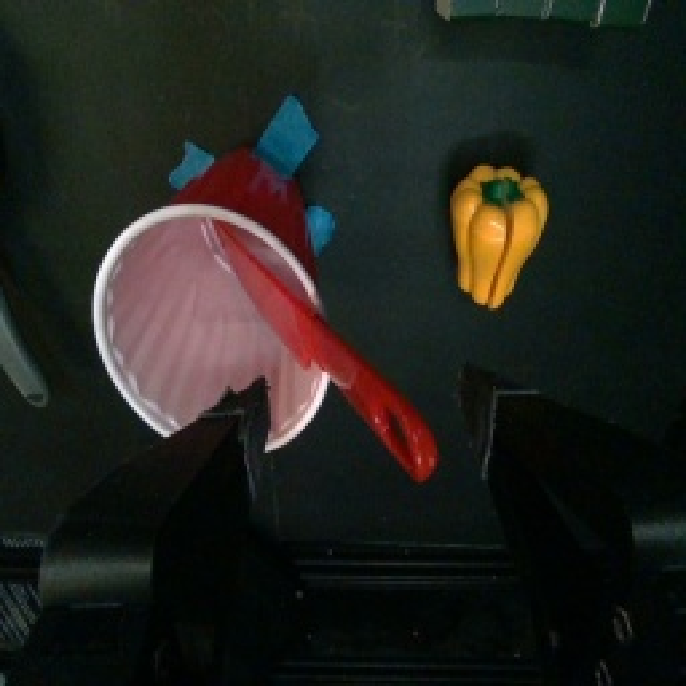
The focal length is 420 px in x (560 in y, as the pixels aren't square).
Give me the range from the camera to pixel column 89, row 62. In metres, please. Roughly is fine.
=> 0.23 m
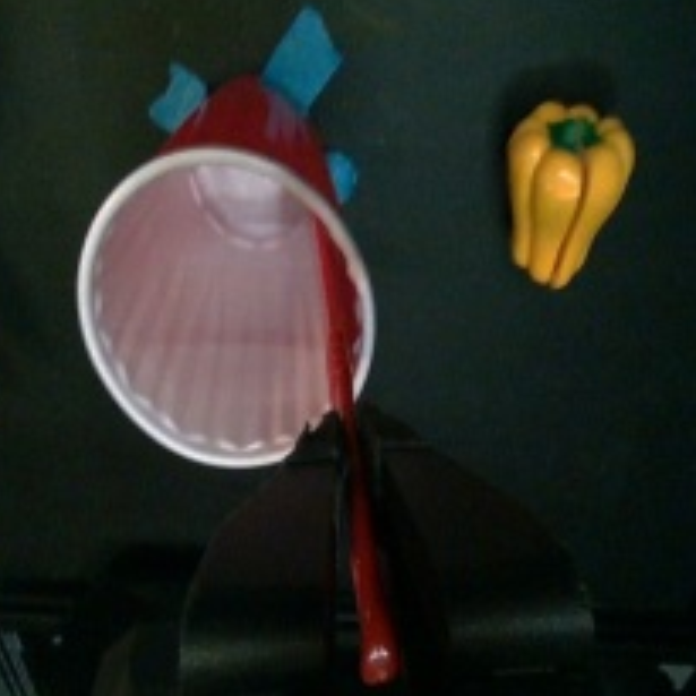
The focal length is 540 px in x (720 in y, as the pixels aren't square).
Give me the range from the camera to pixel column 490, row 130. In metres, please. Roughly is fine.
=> 0.27 m
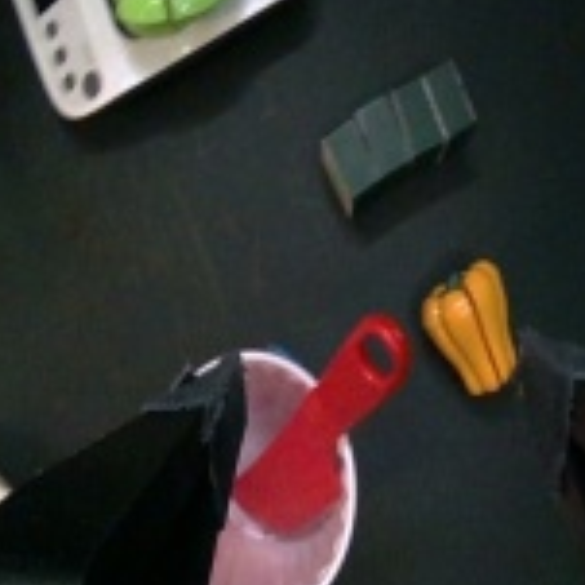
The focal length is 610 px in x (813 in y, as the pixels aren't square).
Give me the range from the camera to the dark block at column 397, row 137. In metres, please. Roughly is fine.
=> 0.38 m
